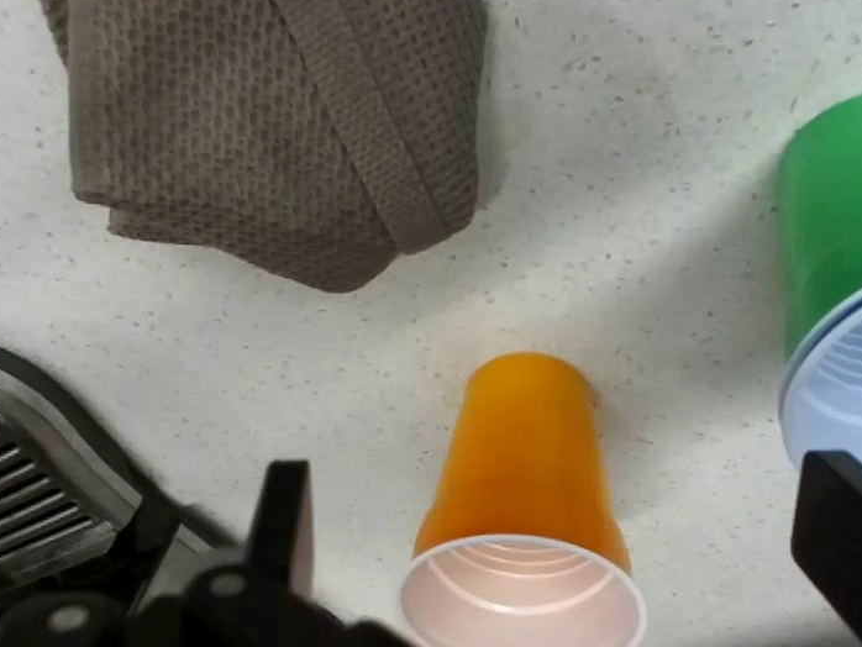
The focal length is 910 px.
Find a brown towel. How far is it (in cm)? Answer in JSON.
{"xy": [274, 70], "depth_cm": 28.2}
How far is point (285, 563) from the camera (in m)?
0.127
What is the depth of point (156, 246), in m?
0.389
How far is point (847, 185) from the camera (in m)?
0.270
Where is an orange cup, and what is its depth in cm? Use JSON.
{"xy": [521, 605], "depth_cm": 35.3}
